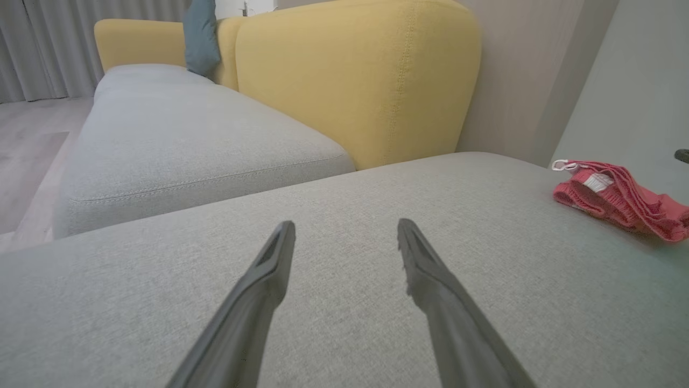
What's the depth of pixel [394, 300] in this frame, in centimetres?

19.2 cm

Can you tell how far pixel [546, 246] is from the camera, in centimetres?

27.0 cm

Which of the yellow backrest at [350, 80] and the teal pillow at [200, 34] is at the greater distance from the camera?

The teal pillow

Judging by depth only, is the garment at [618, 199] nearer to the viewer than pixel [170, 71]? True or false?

True

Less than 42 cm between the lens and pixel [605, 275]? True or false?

True

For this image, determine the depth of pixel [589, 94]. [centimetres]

71.0 cm

